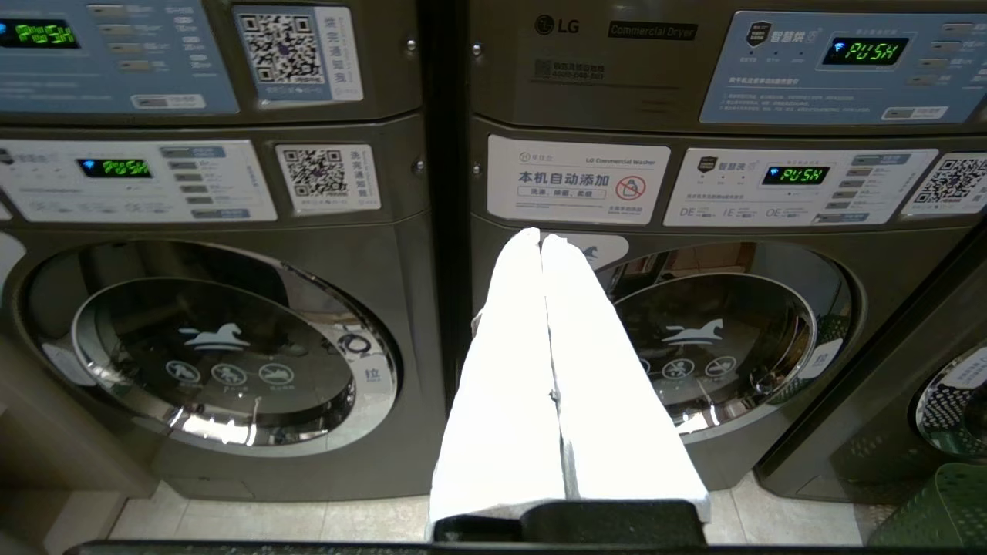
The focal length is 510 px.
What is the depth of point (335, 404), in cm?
89.1
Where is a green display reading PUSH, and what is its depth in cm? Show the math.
Location: (97, 168)
Edges: (80, 168), (148, 168)
Size in pixels = 148 - 80 = 68 px
Physical size ≈ 7.1 cm
Depth = focal length · physical size / size in pixels = 510 · 7.1 / 68 = 53.2 cm
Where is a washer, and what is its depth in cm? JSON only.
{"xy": [766, 220], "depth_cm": 60.0}
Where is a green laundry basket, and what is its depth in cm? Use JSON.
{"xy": [941, 521], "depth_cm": 94.1}
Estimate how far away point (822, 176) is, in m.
0.557
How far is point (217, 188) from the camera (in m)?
0.561
